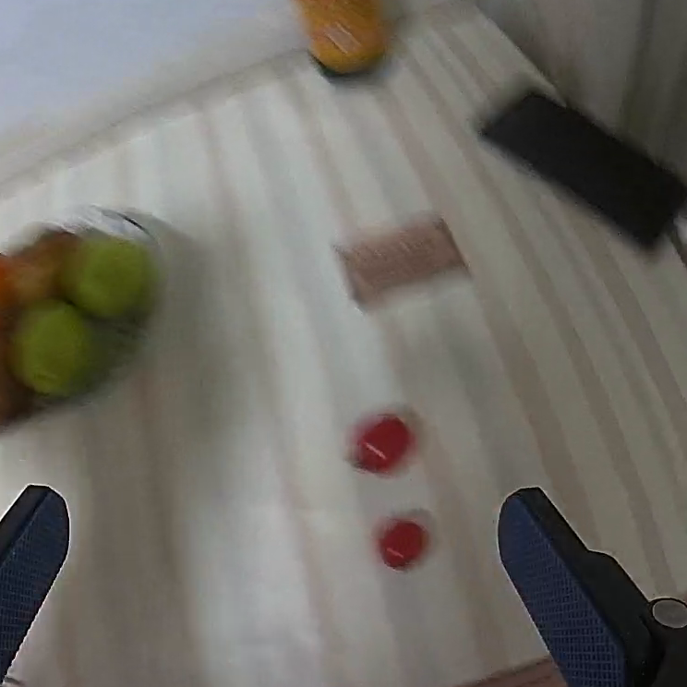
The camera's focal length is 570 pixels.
est. length of the small brown card at column 395, row 259 - 7.2 centimeters.
